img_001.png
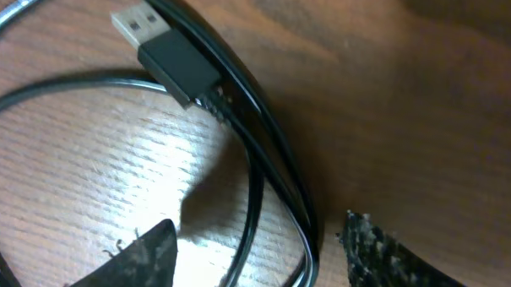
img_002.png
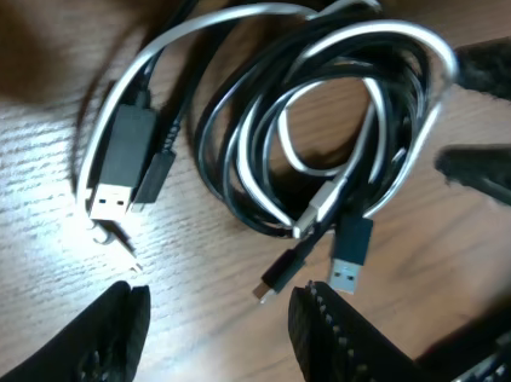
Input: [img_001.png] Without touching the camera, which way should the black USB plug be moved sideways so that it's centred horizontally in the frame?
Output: right
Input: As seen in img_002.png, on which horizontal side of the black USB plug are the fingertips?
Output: left
